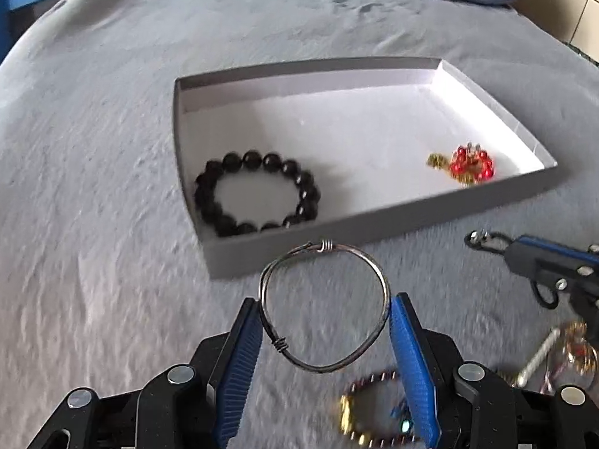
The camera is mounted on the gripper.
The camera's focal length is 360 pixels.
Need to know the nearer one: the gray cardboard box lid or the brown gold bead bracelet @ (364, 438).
brown gold bead bracelet
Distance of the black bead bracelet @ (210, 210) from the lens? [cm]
21.3
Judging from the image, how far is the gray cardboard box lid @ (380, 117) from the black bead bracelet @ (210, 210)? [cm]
18.7
